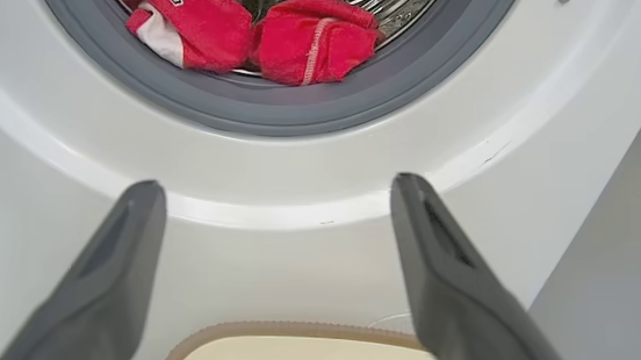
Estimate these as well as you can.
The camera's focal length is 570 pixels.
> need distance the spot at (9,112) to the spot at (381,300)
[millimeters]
338 mm
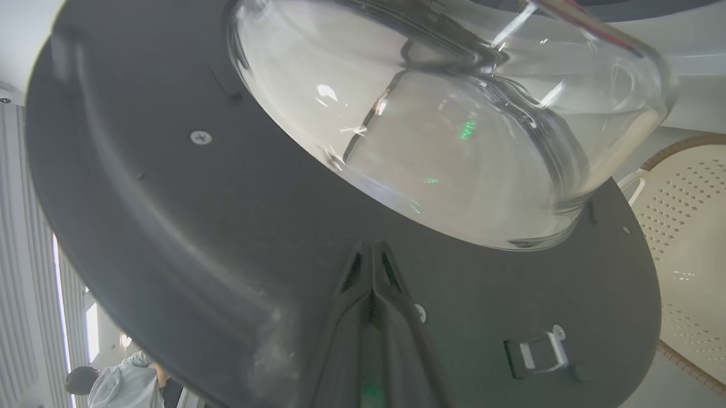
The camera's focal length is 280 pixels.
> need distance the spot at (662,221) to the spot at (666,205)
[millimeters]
21 mm
